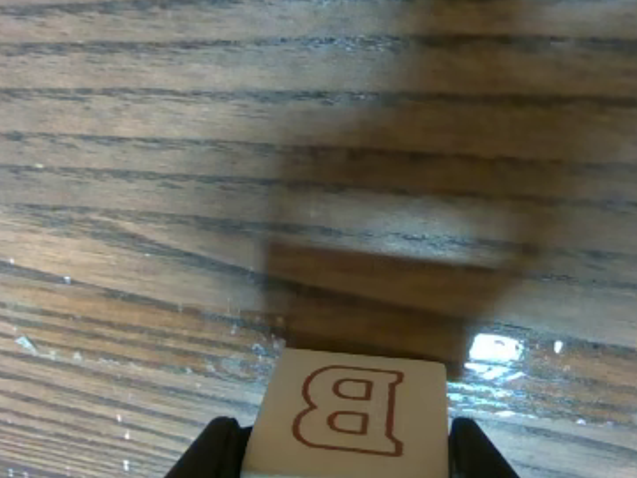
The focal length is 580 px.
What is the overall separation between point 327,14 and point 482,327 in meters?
0.057

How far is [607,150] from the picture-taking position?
0.082 meters

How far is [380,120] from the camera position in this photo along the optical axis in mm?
87

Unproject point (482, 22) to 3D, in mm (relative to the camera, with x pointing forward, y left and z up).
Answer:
(78, -22, 29)

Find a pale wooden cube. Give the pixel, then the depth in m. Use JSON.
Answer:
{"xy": [346, 417], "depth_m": 0.087}

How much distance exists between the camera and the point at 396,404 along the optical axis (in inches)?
3.56

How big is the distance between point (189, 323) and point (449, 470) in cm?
5.6

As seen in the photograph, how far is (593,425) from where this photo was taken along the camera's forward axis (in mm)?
103

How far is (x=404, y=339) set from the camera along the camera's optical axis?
103mm

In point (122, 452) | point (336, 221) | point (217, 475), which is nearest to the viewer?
point (217, 475)

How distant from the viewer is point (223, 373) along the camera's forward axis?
11.6 centimetres

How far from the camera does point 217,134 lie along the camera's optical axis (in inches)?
3.66

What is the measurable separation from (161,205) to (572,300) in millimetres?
72

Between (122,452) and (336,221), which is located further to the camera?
(122,452)

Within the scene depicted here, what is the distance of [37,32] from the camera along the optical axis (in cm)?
9.1

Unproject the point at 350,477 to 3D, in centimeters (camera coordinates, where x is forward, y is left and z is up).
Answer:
(7.6, -0.4, -3.2)
